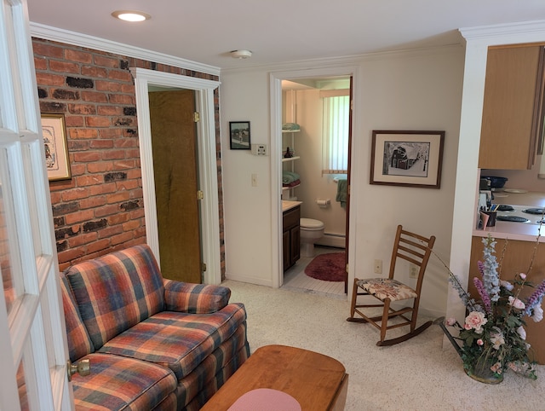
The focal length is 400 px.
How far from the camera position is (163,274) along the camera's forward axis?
4.22 m

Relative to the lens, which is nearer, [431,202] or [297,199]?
[431,202]

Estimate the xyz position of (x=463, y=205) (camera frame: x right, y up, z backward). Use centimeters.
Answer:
(125, 0, -265)

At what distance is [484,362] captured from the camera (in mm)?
2520

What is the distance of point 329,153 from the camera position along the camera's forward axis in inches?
210

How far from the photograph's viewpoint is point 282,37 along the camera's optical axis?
263 cm

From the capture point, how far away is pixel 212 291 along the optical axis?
2.65m

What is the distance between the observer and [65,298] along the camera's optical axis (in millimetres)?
2146

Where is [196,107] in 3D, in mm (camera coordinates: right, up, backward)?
(-714, 913, -3789)

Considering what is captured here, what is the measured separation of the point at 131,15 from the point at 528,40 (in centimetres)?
223

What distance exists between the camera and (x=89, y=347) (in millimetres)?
2191

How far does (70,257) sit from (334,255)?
332 cm

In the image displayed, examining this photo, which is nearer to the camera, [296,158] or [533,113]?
[533,113]

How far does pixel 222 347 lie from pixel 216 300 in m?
0.30

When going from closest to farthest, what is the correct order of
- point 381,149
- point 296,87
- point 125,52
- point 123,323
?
point 123,323 → point 125,52 → point 381,149 → point 296,87

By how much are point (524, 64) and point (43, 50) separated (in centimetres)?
280

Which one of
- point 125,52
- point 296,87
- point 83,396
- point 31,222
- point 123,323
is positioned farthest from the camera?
point 296,87

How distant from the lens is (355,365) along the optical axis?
2.76 metres

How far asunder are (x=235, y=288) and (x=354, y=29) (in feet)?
8.64

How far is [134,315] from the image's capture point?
8.11 ft

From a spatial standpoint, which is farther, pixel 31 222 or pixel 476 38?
pixel 476 38

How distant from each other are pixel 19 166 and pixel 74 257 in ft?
6.56

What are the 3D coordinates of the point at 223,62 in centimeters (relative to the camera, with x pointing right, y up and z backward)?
(-43, 124, -352)
